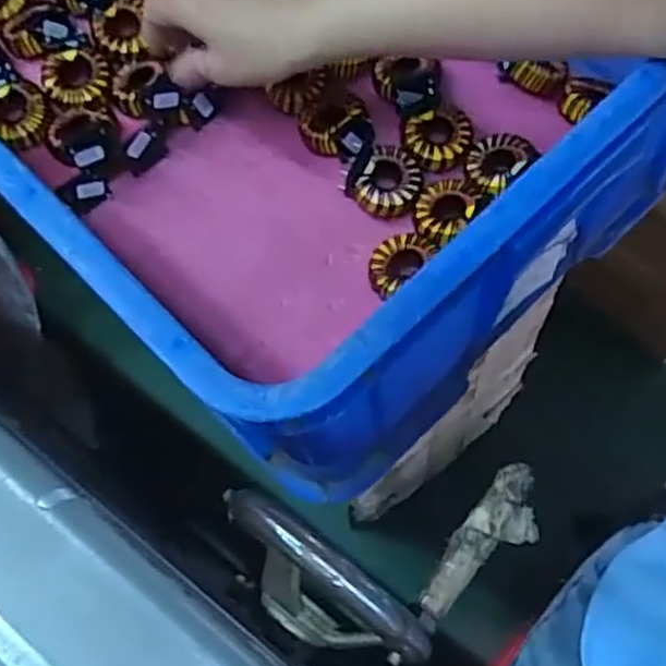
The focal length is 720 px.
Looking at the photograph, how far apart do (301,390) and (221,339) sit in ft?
0.697

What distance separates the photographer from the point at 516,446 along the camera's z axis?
1014 mm

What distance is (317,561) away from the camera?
25.1cm

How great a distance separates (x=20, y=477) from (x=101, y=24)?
1.436 feet

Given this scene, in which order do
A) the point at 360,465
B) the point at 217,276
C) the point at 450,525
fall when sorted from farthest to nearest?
the point at 450,525 > the point at 217,276 > the point at 360,465

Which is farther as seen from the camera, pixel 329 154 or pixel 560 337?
pixel 560 337

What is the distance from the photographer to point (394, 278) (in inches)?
18.82

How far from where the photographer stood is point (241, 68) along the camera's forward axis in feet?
1.508

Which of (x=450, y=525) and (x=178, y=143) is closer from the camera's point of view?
(x=178, y=143)

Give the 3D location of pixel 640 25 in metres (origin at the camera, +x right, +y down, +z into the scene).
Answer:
(0.144, -0.144, 0.335)

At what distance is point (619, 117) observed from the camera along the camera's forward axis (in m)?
0.339

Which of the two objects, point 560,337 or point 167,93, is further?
point 560,337

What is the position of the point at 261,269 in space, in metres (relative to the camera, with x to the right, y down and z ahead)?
(-0.051, -0.045, 0.519)

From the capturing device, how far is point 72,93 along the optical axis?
556 millimetres

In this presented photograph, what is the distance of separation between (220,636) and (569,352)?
2.854 feet

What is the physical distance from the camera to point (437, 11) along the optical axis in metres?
0.383

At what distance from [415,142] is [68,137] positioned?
0.247m

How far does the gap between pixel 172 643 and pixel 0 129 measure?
1.512 feet

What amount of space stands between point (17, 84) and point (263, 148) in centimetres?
18.8

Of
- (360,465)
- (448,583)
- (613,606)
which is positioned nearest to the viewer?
(448,583)

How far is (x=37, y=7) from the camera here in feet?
1.941

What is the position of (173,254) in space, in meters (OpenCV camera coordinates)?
(-0.115, -0.057, 0.530)

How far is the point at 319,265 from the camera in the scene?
517 mm
